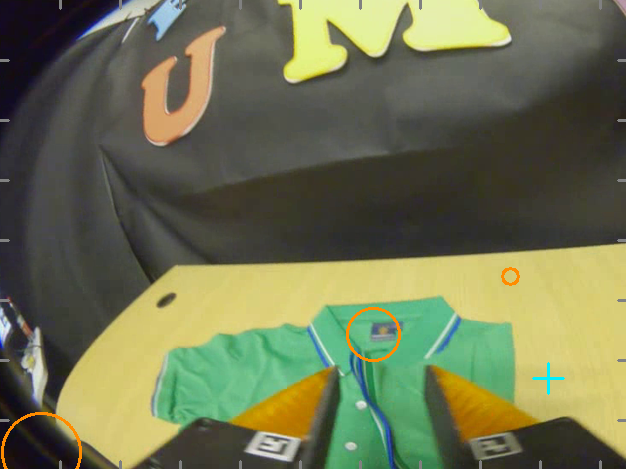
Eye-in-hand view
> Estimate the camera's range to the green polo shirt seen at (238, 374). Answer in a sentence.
From where the picture was taken, the green polo shirt seen at (238, 374) is about 280 millimetres away.
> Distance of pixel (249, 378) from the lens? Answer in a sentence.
Along the camera's viewing axis, pixel (249, 378) is 268 millimetres out.
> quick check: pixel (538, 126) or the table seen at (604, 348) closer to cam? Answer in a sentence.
Between the table seen at (604, 348) and pixel (538, 126), the nearer to the camera turns out to be the table seen at (604, 348).
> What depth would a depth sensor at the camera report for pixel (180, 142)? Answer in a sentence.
The scene depth at pixel (180, 142) is 537 millimetres.
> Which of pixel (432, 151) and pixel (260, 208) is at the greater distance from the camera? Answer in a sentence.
Comparing pixel (432, 151) with pixel (260, 208), the object at greater depth is pixel (260, 208).
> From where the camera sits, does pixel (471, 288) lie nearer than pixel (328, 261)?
yes
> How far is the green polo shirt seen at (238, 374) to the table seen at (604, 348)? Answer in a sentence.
Measured point to point, the green polo shirt seen at (238, 374) and the table seen at (604, 348) are 421 millimetres apart.
